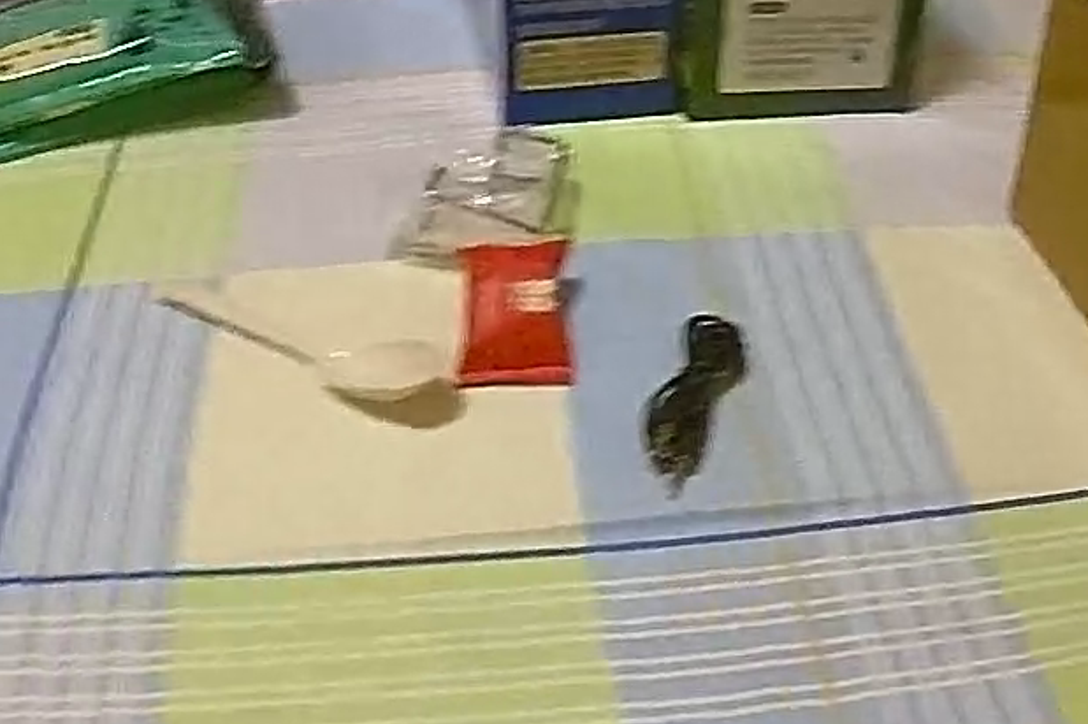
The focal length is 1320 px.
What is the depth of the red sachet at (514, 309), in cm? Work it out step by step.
Actual span ≈ 5.9 cm
Edge pixels: (513, 245), (516, 384)
Apparent span = √((516 - 513)² + (384 - 245)²) = 139 px
Depth = focal length · actual span / apparent span = 1320 · 5.9 / 139 = 56.0 cm
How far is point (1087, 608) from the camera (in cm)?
43.3
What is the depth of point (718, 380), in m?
0.51
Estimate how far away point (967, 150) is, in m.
0.64
